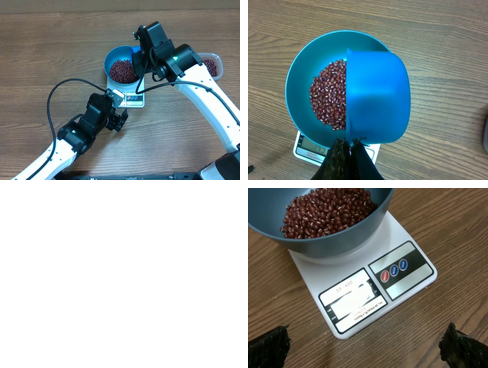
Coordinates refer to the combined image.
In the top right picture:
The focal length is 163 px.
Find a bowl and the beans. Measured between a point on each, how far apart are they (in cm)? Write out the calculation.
Bowl: at (298, 100), depth ≈ 25.4 cm
Beans: at (328, 97), depth ≈ 26.7 cm
Gap across the image ≈ 4.6 cm
Depth gap = 26.7 - 25.4 = 1.3 cm
Straight-line distance = sqrt(gap across the image^2 + depth gap^2) = sqrt(4.6^2 + 1.3^2) = 4.8 cm
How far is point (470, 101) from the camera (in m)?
0.294
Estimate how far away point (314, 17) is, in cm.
35.9
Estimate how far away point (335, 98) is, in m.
0.262
